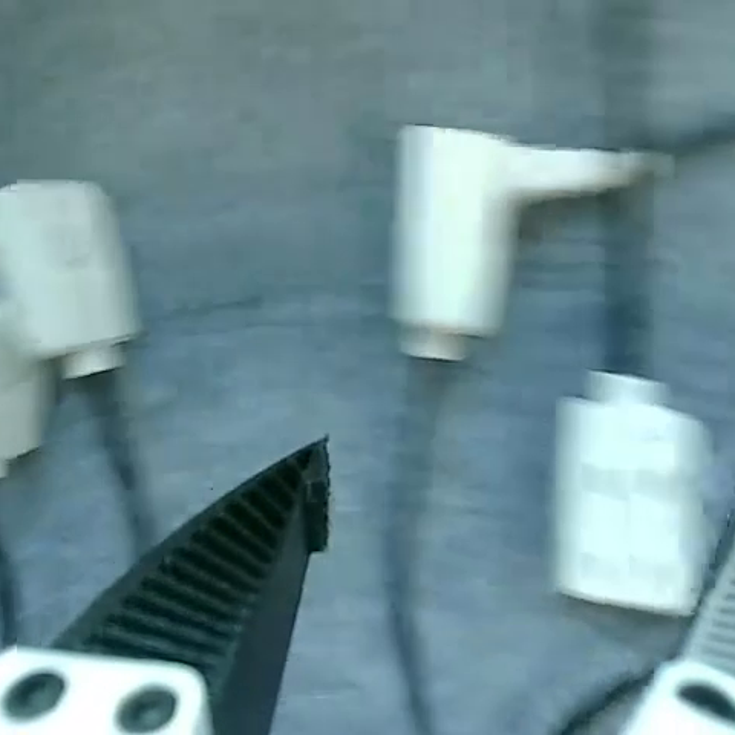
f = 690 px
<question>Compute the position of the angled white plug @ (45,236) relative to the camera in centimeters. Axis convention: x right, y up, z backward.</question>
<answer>(-9.5, 4.2, -21.4)</answer>
